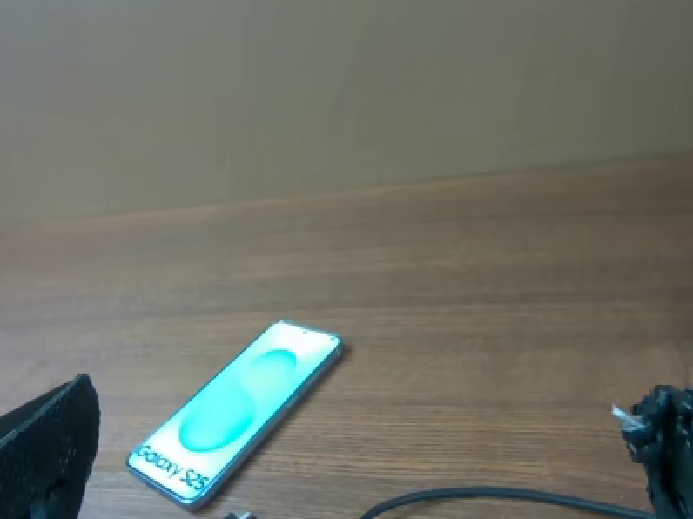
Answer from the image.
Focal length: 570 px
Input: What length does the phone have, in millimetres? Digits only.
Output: 143
